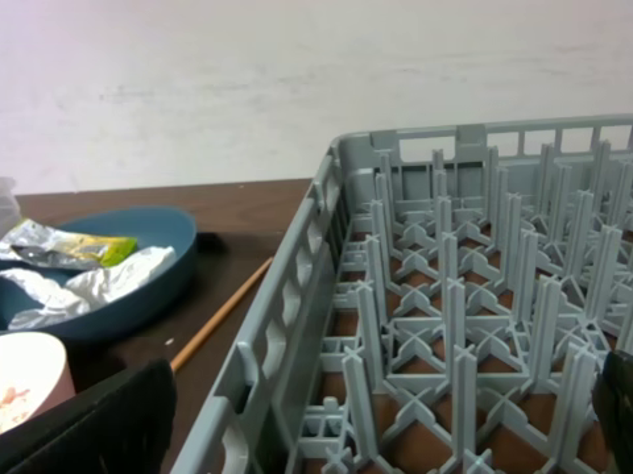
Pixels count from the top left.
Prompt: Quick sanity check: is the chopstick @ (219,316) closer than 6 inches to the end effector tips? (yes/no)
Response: no

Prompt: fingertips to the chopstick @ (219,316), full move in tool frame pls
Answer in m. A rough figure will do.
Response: left 0.14 metres, down 0.15 metres, forward 0.23 metres

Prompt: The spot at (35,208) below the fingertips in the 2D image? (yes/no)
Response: no

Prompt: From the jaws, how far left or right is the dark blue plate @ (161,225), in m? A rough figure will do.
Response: left 0.24 metres

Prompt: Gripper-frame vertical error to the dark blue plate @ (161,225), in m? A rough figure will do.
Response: down 0.11 metres

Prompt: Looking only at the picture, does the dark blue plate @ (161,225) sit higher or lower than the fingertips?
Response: higher

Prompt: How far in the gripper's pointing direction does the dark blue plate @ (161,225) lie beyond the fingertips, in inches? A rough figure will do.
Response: 14 inches

